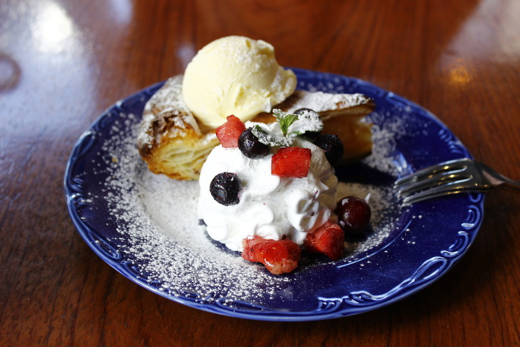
1. Looking at the vanilla ice cream scoop, how wide is it, in mm? Tell me briefly.
That'd be about 65 mm.
2. Before the grasp: does the cream swirl fit within a 100 mm grip aperture? Return a boolean.
true
3. What is the true length of the green mint sprig, not its size in pixels, in mm? Tell me briefly.
33 mm.
4. Whats the length of the diced strawberry seen at (272, 254)
Report lengths in mm. Tell me briefly.
I'd say 28 mm.
5. What's the end-to-end length of the dessert plate with dessert seen at (266, 192), in mm? Tell me briefly.
around 215 mm
6. Looking at this photo, is the vanilla ice cream scoop or the dessert plate with dessert seen at (266, 192) farther from where the picture was taken? Tell me briefly.
The vanilla ice cream scoop is deeper.
